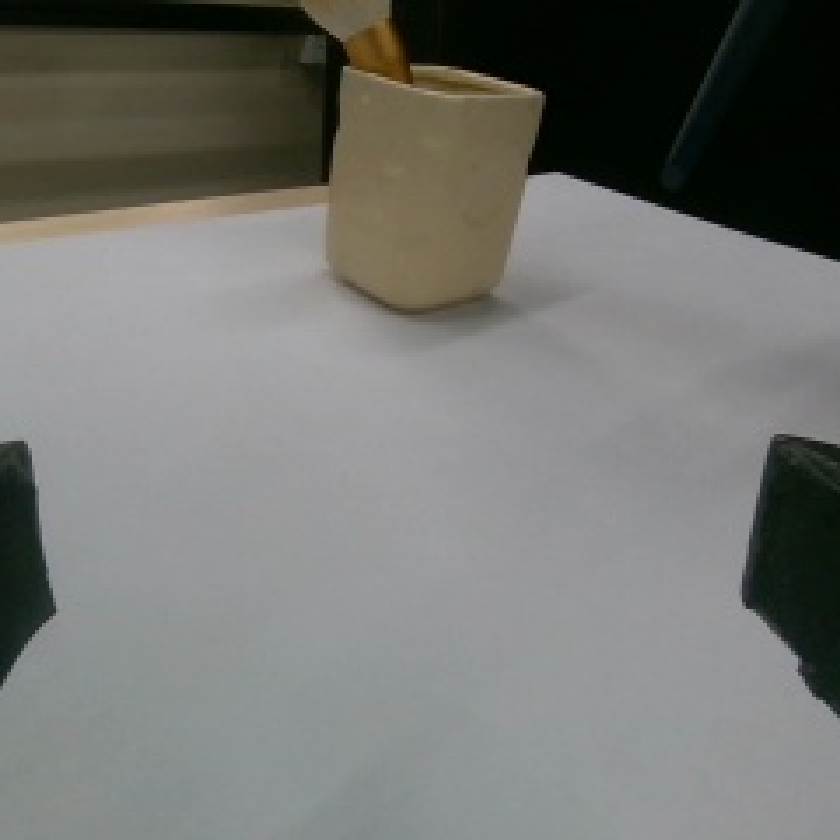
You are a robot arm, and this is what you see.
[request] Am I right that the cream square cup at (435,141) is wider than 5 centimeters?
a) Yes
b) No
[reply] a
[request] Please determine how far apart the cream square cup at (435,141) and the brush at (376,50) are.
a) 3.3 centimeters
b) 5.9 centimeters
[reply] b
